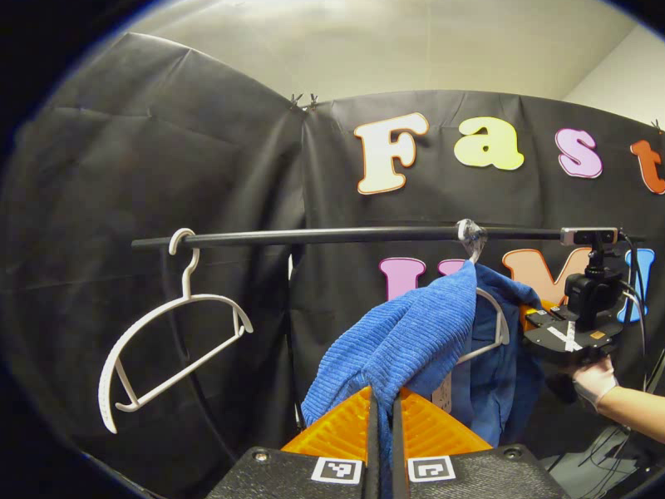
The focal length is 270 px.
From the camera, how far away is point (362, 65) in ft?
3.020

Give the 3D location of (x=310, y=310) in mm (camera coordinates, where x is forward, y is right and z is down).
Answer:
(903, -82, 239)

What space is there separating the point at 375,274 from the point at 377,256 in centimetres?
6.3

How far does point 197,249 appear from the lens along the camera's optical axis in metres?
0.302

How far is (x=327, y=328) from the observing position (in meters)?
0.884

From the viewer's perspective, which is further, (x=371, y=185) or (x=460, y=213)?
(x=371, y=185)

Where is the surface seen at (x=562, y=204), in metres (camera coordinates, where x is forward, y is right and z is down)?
(0.556, 0.664, -0.171)

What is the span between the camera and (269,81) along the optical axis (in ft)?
2.726

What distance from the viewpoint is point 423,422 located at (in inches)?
3.41

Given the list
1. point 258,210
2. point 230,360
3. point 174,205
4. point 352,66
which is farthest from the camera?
point 352,66

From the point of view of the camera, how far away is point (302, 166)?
36.03 inches

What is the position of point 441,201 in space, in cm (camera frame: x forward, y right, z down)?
(71.0, 31.0, -16.2)

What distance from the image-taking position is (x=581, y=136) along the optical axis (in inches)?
20.36

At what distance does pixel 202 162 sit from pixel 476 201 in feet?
2.467

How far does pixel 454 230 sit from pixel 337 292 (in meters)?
0.640

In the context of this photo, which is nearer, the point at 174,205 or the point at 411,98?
the point at 174,205

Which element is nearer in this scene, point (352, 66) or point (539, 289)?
point (539, 289)

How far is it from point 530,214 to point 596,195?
0.917 feet

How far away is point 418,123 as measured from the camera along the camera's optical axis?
0.741 m

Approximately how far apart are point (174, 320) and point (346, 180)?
711 mm

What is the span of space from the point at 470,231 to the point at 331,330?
719 millimetres

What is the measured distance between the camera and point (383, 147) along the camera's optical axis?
2.587 feet

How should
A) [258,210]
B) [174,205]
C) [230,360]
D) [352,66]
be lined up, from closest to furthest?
[174,205] → [230,360] → [258,210] → [352,66]
